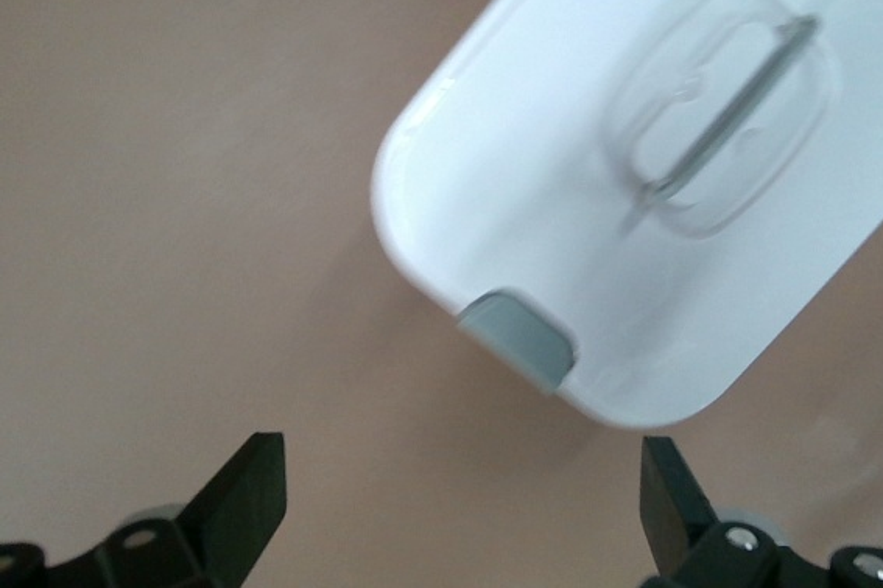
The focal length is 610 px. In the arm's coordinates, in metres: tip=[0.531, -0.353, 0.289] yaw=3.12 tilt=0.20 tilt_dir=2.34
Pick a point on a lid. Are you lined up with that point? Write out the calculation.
Lid: at (738, 50)
Spot straight below the gripper: (442, 283)
Error right in the image ≈ 0.160 m
Error up in the image ≈ 0.111 m
Image right, in the arm's axes = (cos(yaw), sin(yaw)) = (cos(3.12), sin(3.12)) = (-1.000, 0.022)
Image up, in the arm's axes = (-sin(yaw), cos(yaw)) = (-0.022, -1.000)
Move = error right × image right + error up × image up = 0.160 × (-1.000, 0.022) + 0.111 × (-0.022, -1.000) = (-0.162, -0.107) m
Goal = tip + move = (0.531, -0.353) + (-0.162, -0.107) = (0.369, -0.460) m
Distance to move = √((-0.162)² + (-0.107)²) = 0.194 m
Lined up (within 0.02 m)? 0.194 ≥ 0.02, so no
